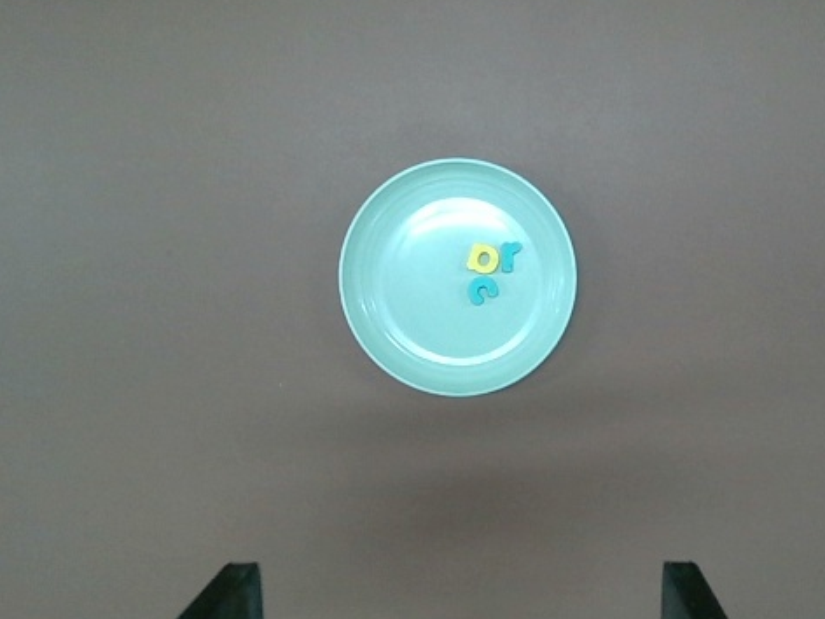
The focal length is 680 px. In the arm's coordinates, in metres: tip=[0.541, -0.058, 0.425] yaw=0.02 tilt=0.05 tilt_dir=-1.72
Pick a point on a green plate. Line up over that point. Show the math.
Green plate: pixel (457, 264)
Where the gripper would land: (500, 323)
Error right in the image: about -0.036 m
Error up in the image: about 0.051 m
Image right, in the arm's axes = (cos(yaw), sin(yaw)) = (cos(0.02), sin(0.02)) = (1.000, 0.020)
Image up, in the arm's axes = (-sin(yaw), cos(yaw)) = (-0.020, 1.000)
Move = error right * image right + error up * image up = -0.036 * (1.000, 0.020) + 0.051 * (-0.020, 1.000) = (-0.037, 0.050) m
New position = tip + move = (0.541, -0.058) + (-0.037, 0.050) = (0.504, -0.008) m
Length of the move = sqrt((-0.037)^2 + 0.050^2) = 0.062 m
Lined up already (within 0.02 m)? 0.062 >= 0.02, so no
